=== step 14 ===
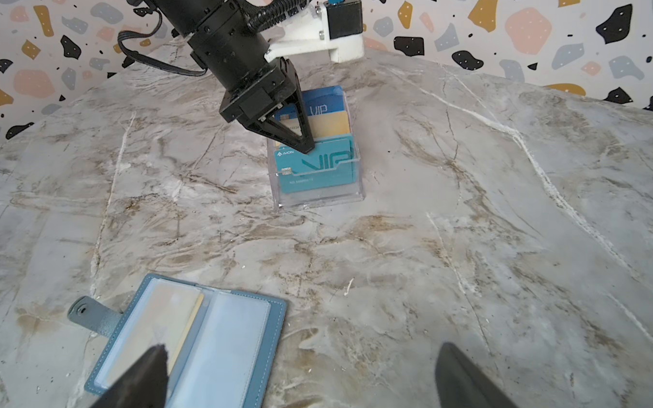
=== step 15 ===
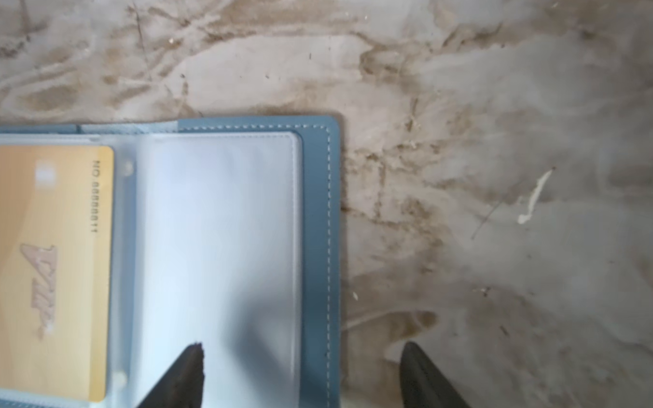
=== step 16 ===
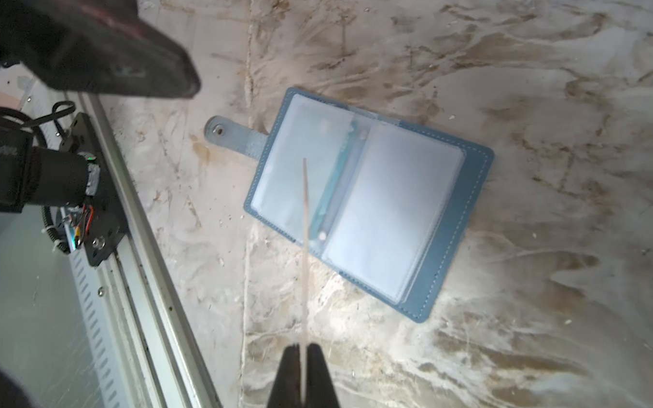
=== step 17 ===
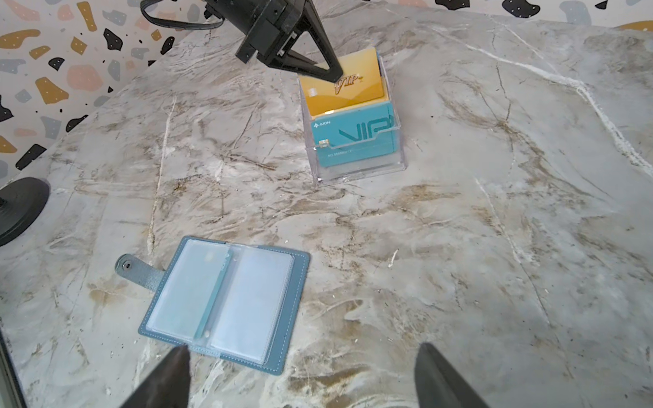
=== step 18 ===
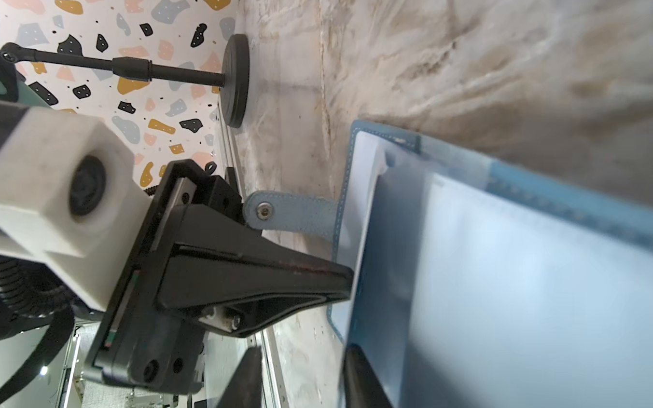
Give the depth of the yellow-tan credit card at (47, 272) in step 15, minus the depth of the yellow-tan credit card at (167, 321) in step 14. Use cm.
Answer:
-18.7 cm
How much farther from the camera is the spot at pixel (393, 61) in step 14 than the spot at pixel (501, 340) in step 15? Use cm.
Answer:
43.4 cm
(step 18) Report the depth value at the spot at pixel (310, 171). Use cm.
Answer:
roughly 21.1 cm
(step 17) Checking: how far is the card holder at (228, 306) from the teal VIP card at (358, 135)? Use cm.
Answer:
roughly 21.3 cm
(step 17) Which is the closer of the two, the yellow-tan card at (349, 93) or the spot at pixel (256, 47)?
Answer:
the spot at pixel (256, 47)
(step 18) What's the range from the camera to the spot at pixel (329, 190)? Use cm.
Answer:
roughly 18.7 cm
